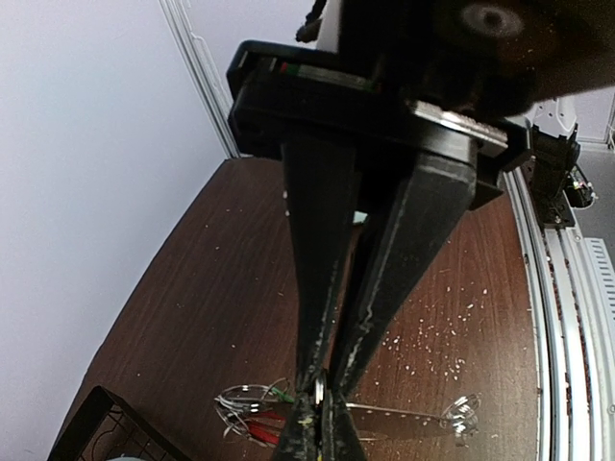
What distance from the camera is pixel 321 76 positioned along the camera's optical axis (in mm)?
83

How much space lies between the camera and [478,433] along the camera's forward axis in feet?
0.93

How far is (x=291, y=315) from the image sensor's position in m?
0.46

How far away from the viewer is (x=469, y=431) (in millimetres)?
288

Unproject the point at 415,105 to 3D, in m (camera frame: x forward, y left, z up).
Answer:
(0.082, -0.028, 0.038)

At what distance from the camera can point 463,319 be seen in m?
0.39

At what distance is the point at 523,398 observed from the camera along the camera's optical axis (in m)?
0.29

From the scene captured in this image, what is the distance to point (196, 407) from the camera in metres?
0.39

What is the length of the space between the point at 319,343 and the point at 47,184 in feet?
1.86

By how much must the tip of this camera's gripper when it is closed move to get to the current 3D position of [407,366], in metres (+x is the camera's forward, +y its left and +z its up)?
(0.272, -0.111, -0.103)

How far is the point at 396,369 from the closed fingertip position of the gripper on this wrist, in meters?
0.31

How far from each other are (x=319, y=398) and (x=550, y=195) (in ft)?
1.87

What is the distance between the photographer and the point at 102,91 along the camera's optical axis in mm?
490

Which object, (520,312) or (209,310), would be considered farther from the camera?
(209,310)

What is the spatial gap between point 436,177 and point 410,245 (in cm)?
1.9

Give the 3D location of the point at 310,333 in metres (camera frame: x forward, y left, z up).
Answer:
(0.088, 0.002, -0.026)

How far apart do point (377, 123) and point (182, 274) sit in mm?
580

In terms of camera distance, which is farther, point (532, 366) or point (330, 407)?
point (532, 366)

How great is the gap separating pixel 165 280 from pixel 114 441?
0.32 metres

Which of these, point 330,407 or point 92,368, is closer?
point 330,407

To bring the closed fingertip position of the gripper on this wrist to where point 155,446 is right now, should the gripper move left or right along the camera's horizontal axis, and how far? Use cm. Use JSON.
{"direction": "left", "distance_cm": 21.9}

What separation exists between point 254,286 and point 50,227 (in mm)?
374

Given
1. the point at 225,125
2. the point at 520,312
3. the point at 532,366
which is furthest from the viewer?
the point at 225,125

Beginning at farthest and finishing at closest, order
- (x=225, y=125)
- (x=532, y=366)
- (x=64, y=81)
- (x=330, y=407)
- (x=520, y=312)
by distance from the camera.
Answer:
(x=225, y=125)
(x=64, y=81)
(x=520, y=312)
(x=532, y=366)
(x=330, y=407)

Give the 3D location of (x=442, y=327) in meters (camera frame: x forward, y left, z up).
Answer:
(0.387, -0.163, -0.114)

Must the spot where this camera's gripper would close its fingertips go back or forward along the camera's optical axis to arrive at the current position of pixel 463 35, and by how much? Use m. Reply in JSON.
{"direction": "back", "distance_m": 0.060}

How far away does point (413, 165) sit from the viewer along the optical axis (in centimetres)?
8.0
